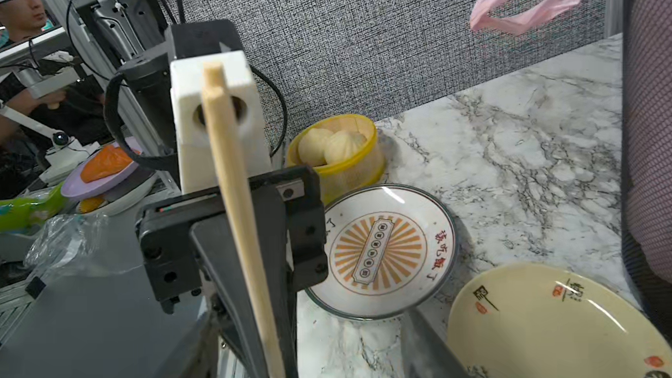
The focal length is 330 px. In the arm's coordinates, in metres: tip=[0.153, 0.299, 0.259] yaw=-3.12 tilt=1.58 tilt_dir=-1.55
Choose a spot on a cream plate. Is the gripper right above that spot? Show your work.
Cream plate: pixel (565, 356)
Going straight down, the gripper lands at: (312, 330)
Gap right in the picture ~ 0.140 m
Gap up in the picture ~ 0.111 m, after correcting for the viewing angle (in raw pixels, the point is below the landing spot)
Picture right, in the arm's axes = (cos(yaw), sin(yaw)) = (cos(-3.12), sin(-3.12)) = (-1.000, -0.022)
Picture up, in the arm's axes = (-sin(yaw), cos(yaw)) = (0.022, -1.000)
Move = gap right * picture right + gap up * picture up = 0.140 * (-1.000, -0.022) + 0.111 * (0.022, -1.000) = (-0.138, -0.114) m
New position = tip + move = (0.153, 0.299) + (-0.138, -0.114) = (0.015, 0.185) m
Length of the move = sqrt((-0.138)**2 + (-0.114)**2) = 0.179 m
Lined up (within 0.02 m)? 0.179 >= 0.02, so no
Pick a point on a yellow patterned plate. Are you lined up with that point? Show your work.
Yellow patterned plate: pixel (388, 225)
Going straight down, the gripper lands at: (312, 330)
Gap right in the picture ~ 0.032 m
Gap up in the picture ~ 0.296 m
Picture right, in the arm's axes = (cos(yaw), sin(yaw)) = (cos(-3.12), sin(-3.12)) = (-1.000, -0.022)
Picture up, in the arm's axes = (-sin(yaw), cos(yaw)) = (0.022, -1.000)
Move = gap right * picture right + gap up * picture up = 0.032 * (-1.000, -0.022) + 0.296 * (0.022, -1.000) = (-0.025, -0.297) m
New position = tip + move = (0.153, 0.299) + (-0.025, -0.297) = (0.128, 0.002) m
Length of the move = sqrt((-0.025)**2 + (-0.297)**2) = 0.298 m
Lined up (within 0.02 m)? 0.298 >= 0.02, so no
